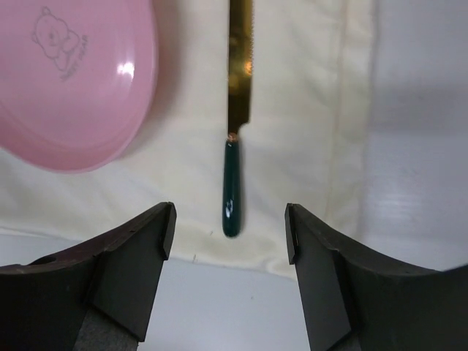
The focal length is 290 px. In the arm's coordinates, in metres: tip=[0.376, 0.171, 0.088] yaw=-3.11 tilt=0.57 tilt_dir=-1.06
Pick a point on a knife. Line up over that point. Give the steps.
Knife: pixel (233, 190)
Going straight down, the gripper lands at: (258, 167)
Error right in the image ≈ -0.018 m
Error up in the image ≈ -0.018 m
Image right, in the arm's axes = (cos(yaw), sin(yaw)) = (cos(-3.11), sin(-3.11)) = (-1.000, -0.032)
Image up, in the arm's axes = (-sin(yaw), cos(yaw)) = (0.032, -1.000)
Move = error right × image right + error up × image up = -0.018 × (-1.000, -0.032) + (-0.018) × (0.032, -1.000) = (0.017, 0.019) m
New position = tip + move = (0.376, 0.171) + (0.017, 0.019) = (0.393, 0.190) m
Length of the move = √(0.017² + 0.019²) = 0.025 m
Lined up already (within 0.02 m)? 0.025 ≥ 0.02, so no
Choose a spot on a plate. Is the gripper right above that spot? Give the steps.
Plate: pixel (74, 80)
Going straight down, the gripper lands at: (258, 167)
Error right in the image ≈ -0.146 m
Error up in the image ≈ 0.060 m
Image right, in the arm's axes = (cos(yaw), sin(yaw)) = (cos(-3.11), sin(-3.11)) = (-1.000, -0.032)
Image up, in the arm's axes = (-sin(yaw), cos(yaw)) = (0.032, -1.000)
Move = error right × image right + error up × image up = -0.146 × (-1.000, -0.032) + 0.060 × (0.032, -1.000) = (0.148, -0.055) m
New position = tip + move = (0.376, 0.171) + (0.148, -0.055) = (0.524, 0.116) m
Length of the move = √(0.148² + (-0.055)²) = 0.158 m
Lined up (within 0.02 m)? 0.158 ≥ 0.02, so no
